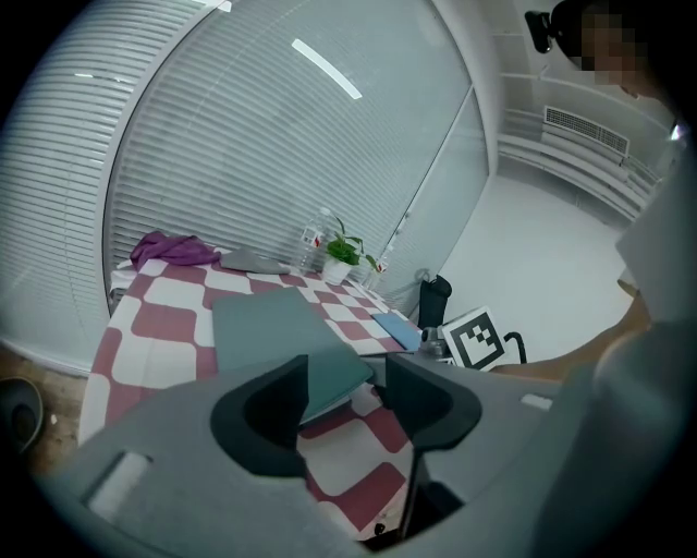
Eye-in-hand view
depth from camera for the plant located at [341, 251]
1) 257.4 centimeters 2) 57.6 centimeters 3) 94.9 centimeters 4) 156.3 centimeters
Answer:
2)
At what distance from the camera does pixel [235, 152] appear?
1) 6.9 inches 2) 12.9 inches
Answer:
2)
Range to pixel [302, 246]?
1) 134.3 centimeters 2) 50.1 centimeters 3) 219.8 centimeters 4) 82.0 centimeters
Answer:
2)
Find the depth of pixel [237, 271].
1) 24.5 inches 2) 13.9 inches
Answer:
2)
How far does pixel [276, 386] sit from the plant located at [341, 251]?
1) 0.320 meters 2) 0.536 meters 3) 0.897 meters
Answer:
2)
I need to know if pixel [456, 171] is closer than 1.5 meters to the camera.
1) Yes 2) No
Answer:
1)
